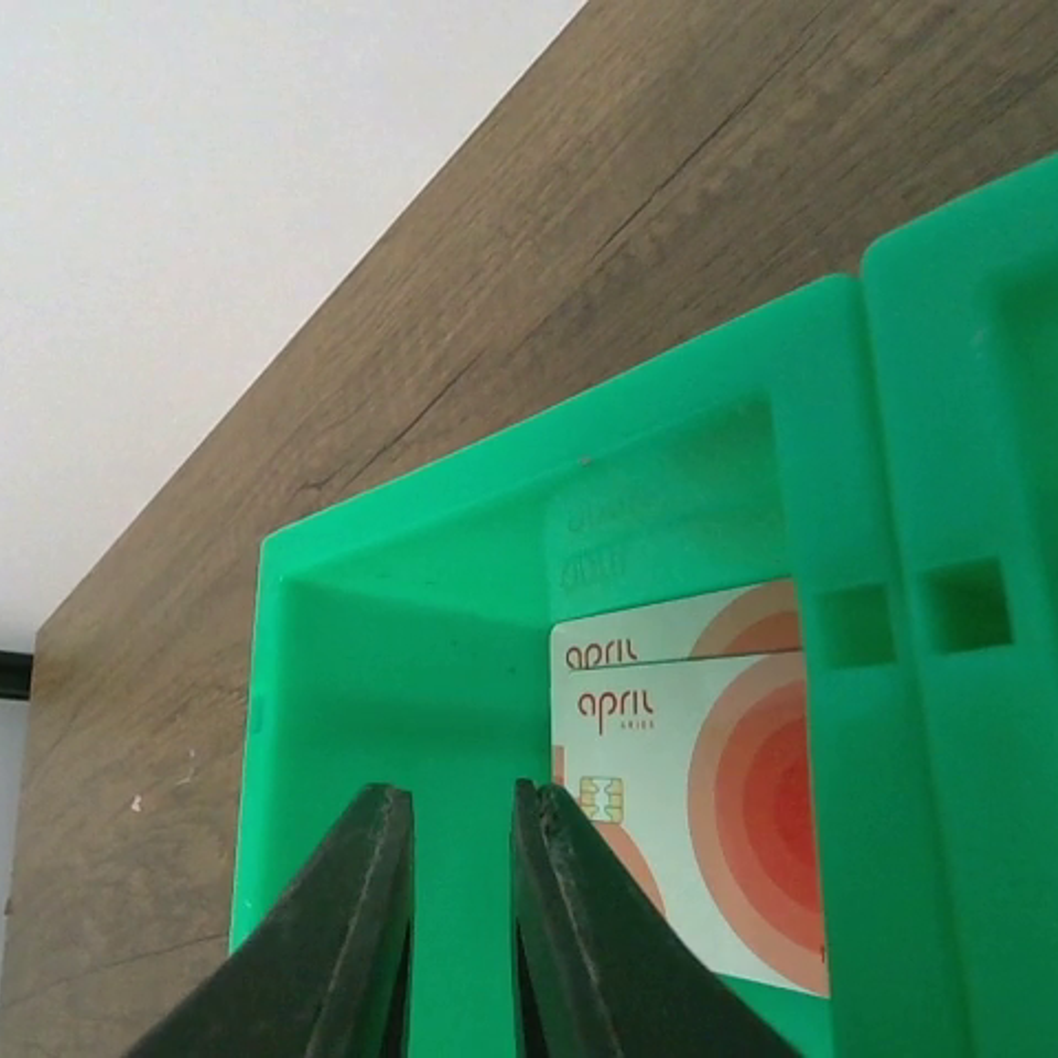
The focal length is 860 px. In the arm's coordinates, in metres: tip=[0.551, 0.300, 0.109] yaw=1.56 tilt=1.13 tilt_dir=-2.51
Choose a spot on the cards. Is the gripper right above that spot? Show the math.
Cards: pixel (719, 772)
Spot straight below the gripper: (829, 850)
Error right in the picture ≈ -0.018 m
Error up in the picture ≈ 0.014 m
Picture right, in the arm's axes = (cos(yaw), sin(yaw)) = (cos(1.56), sin(1.56)) = (0.011, 1.000)
Picture up, in the arm's axes = (-sin(yaw), cos(yaw)) = (-1.000, 0.011)
Move = error right * picture right + error up * picture up = -0.018 * (0.011, 1.000) + 0.014 * (-1.000, 0.011) = (-0.014, -0.018) m
Target = tip + move = (0.551, 0.300) + (-0.014, -0.018) = (0.537, 0.282) m
Length of the move = sqrt((-0.014)^2 + (-0.018)^2) = 0.023 m
Lined up (within 0.02 m)? 0.023 >= 0.02, so no
